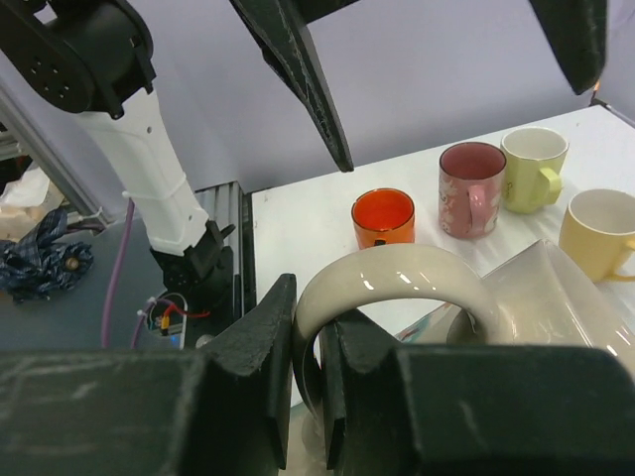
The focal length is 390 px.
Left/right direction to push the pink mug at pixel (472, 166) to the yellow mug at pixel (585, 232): right.
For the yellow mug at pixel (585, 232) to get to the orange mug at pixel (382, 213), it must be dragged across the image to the left.
